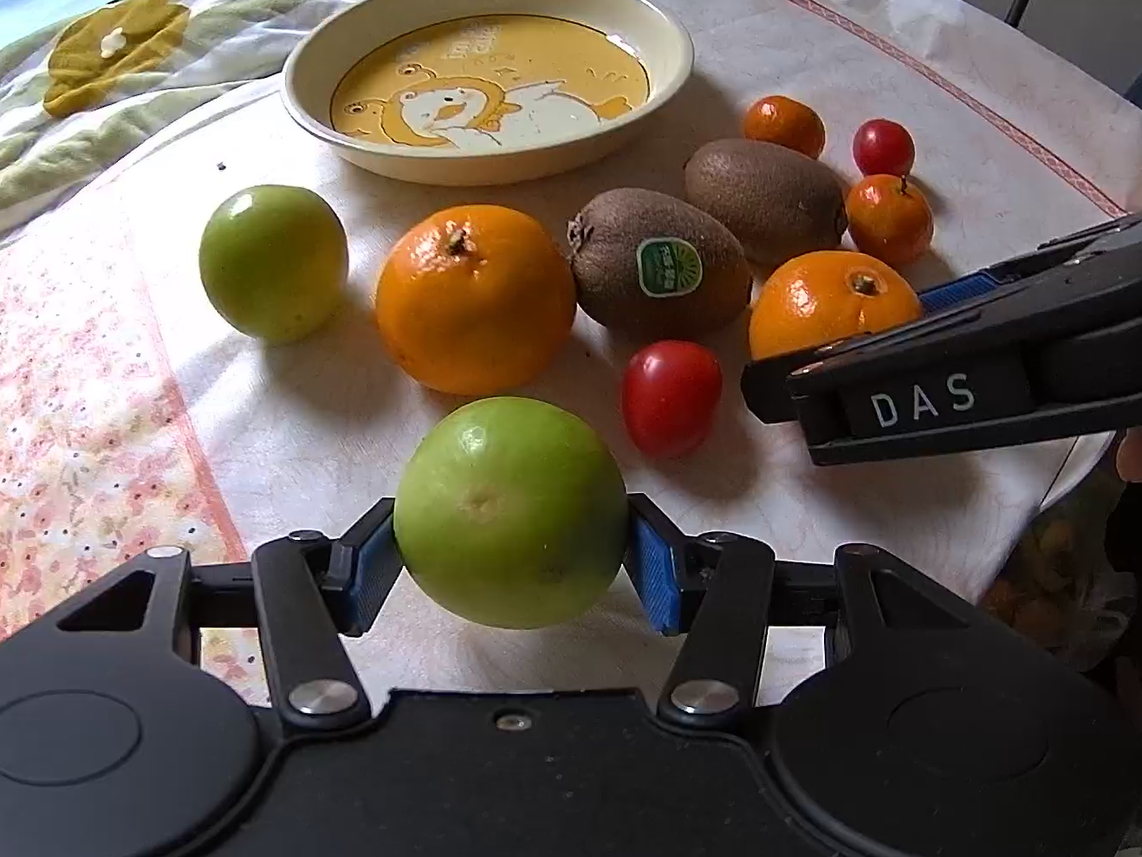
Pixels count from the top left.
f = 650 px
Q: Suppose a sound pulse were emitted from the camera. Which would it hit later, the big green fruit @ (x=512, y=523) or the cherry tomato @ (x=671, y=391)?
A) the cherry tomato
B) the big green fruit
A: A) the cherry tomato
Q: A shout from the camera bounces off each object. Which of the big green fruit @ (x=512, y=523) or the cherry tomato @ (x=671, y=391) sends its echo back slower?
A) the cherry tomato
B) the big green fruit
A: A) the cherry tomato
